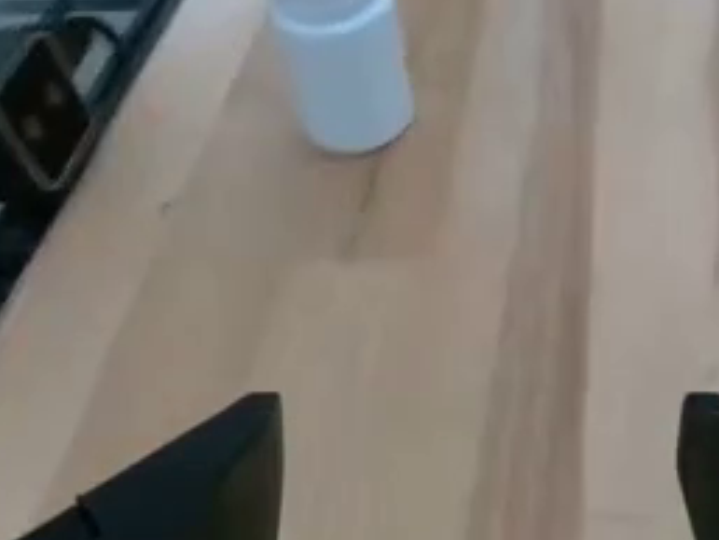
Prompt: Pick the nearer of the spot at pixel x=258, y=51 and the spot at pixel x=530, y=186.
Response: The spot at pixel x=530, y=186

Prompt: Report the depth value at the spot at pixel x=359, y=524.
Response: 9 inches

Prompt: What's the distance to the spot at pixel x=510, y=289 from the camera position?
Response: 10 inches

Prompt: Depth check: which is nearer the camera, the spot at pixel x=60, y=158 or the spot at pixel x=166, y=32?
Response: The spot at pixel x=60, y=158

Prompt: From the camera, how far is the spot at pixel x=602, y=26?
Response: 13 inches

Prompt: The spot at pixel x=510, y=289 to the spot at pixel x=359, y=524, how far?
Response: 3 inches

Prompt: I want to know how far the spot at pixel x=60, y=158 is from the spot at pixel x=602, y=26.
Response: 8 inches

